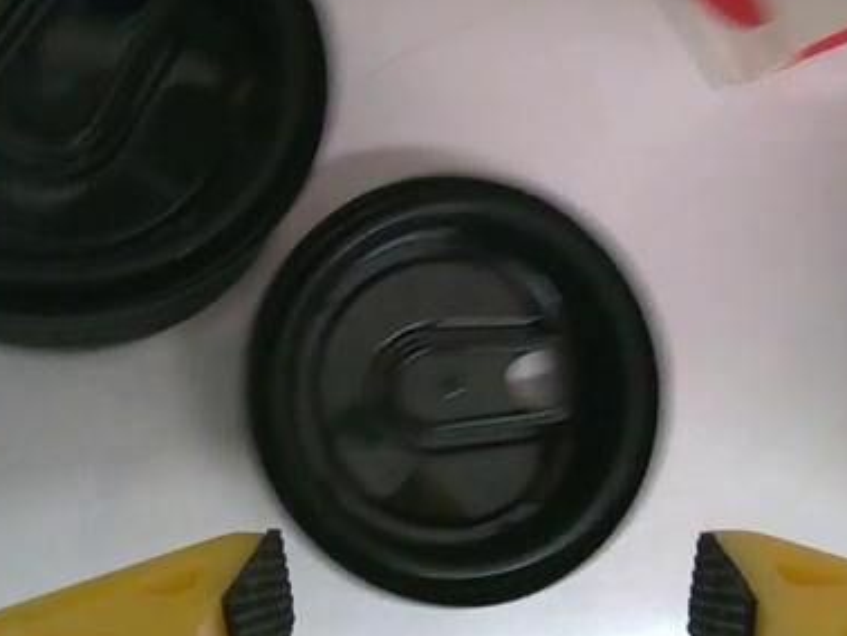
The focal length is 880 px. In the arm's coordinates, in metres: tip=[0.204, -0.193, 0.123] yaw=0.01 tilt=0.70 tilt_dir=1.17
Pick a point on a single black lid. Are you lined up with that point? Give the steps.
Single black lid: at (453, 388)
Spot straight below the gripper: (344, 500)
Gap right in the image ≈ 0.027 m
Gap up in the image ≈ 0.023 m
Image right, in the arm's axes = (cos(yaw), sin(yaw)) = (cos(0.01), sin(0.01)) = (1.000, 0.010)
Image up, in the arm's axes = (-sin(yaw), cos(yaw)) = (-0.010, 1.000)
Move = gap right × image right + gap up × image up = 0.027 × (1.000, 0.010) + 0.023 × (-0.010, 1.000) = (0.027, 0.023) m
Goal = tip + move = (0.204, -0.193) + (0.027, 0.023) = (0.231, -0.170) m
Length of the move = √(0.027² + 0.023²) = 0.035 m
Lined up (within 0.02 m)? 0.035 ≥ 0.02, so no
